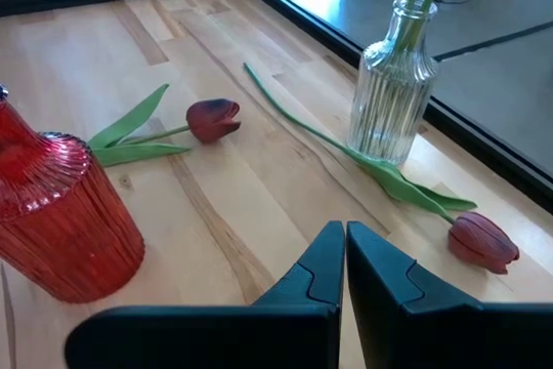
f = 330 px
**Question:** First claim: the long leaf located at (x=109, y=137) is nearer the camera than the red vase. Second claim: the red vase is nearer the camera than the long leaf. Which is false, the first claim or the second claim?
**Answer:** the first claim

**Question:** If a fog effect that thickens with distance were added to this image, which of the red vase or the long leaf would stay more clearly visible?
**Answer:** the red vase

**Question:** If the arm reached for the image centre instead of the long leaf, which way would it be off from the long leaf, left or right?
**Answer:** right

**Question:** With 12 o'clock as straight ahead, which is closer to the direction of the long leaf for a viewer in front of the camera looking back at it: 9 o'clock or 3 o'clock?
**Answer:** 3 o'clock

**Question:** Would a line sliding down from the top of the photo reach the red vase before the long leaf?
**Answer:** no

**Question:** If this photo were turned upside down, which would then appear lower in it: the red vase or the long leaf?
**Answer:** the long leaf

